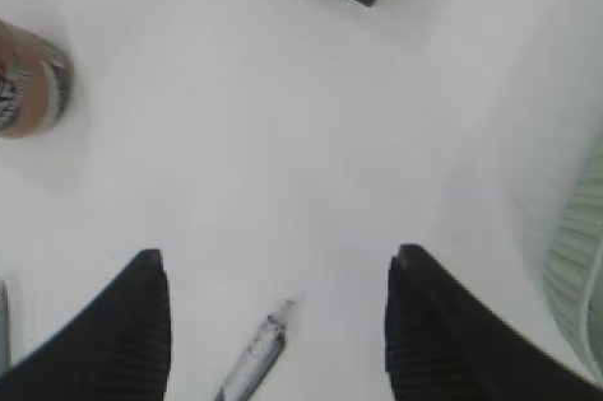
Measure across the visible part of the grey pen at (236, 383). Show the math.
True span ~ 1.5 cm
Endpoints: (227, 377), (252, 393)
Span in the image = sqrt((252 - 227)**2 + (393 - 377)**2) = 30 px
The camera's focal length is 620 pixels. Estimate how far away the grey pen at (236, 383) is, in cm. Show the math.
Distance = focal length * true span / span in the image = 620 * 1.5 / 30 = 31.0 cm
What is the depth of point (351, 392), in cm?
31.0
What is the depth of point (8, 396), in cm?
7.0
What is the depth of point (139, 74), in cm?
33.2
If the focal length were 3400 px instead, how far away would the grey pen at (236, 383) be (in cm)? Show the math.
Distance = focal length * true span / span in the image = 3400 * 1.5 / 30 = 170.0 cm
